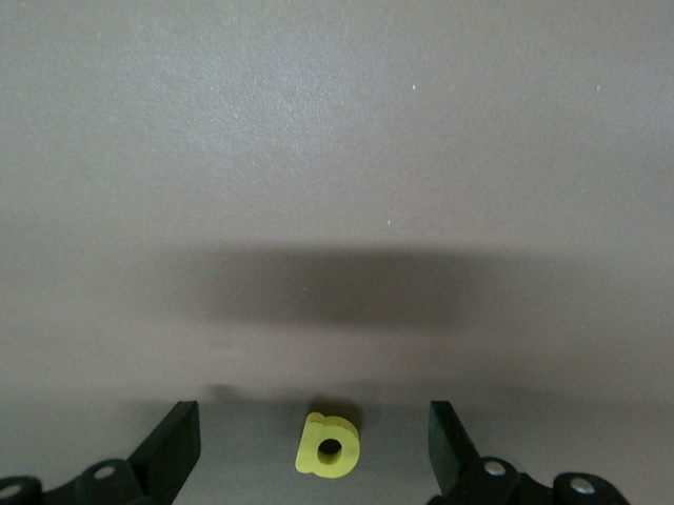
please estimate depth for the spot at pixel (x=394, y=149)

Approx. 15.5 cm

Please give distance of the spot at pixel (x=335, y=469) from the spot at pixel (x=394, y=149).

Approx. 13.2 cm

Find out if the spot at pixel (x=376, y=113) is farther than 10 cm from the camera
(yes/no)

Yes

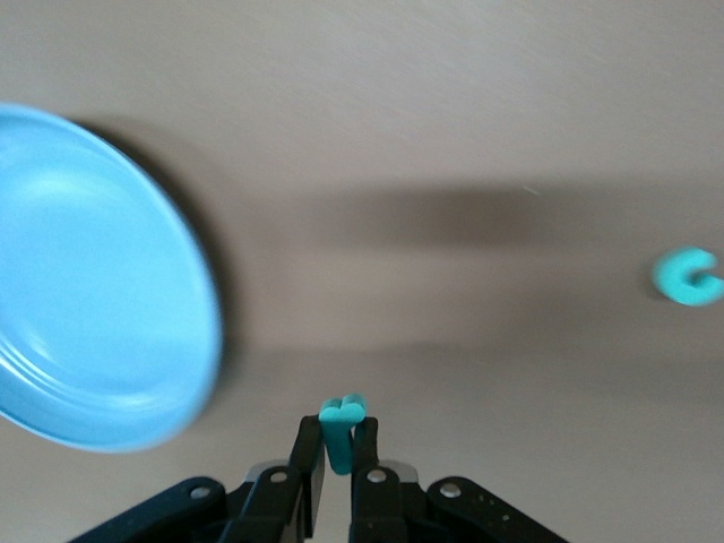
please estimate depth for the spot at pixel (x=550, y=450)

Approx. 24.0 cm

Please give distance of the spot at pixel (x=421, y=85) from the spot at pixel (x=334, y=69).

Approx. 4.0 cm

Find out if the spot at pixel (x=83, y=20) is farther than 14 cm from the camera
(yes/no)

Yes

